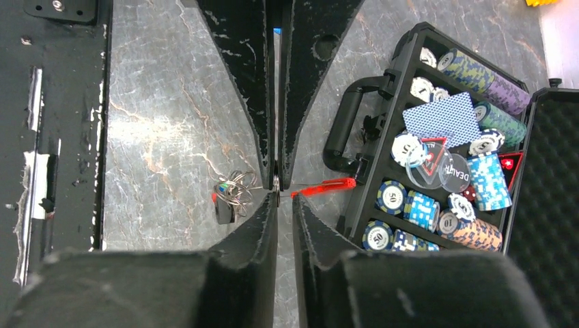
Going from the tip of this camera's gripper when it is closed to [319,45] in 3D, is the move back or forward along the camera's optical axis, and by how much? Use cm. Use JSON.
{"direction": "back", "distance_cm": 5.6}

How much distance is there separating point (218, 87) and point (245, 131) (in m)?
0.067

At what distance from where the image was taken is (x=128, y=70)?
354mm

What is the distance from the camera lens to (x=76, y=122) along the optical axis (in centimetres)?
33.2

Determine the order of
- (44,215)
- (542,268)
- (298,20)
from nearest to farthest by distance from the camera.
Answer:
(298,20) < (44,215) < (542,268)

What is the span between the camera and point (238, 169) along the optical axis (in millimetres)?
369

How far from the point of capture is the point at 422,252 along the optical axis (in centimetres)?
3.4

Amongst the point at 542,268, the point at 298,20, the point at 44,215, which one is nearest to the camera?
the point at 298,20

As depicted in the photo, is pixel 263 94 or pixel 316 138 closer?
pixel 263 94

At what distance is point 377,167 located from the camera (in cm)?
34.9

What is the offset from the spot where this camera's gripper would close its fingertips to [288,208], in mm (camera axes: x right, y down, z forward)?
(2, 39, 226)

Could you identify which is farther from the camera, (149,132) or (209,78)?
(209,78)

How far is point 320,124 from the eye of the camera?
40.4cm

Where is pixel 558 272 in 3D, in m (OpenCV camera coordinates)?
(0.337, 0.135, 0.366)

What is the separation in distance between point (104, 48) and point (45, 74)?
2.66 inches

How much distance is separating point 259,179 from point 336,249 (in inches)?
11.70

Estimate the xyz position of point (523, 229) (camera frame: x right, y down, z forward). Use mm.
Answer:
(316, 87, 393)

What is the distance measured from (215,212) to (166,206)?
0.057 m

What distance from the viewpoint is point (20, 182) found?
0.308 m

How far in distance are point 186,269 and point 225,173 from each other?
13.19 inches

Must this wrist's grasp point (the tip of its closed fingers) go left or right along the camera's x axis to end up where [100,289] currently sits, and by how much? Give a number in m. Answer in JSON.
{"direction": "left", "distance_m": 0.018}

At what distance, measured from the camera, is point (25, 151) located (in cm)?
31.3

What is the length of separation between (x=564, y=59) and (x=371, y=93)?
401 mm

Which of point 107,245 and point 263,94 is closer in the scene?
point 263,94

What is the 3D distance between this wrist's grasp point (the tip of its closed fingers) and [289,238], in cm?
23.4

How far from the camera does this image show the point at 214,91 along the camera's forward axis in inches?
14.75

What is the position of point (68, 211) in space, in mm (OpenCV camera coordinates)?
(-238, 50, 318)
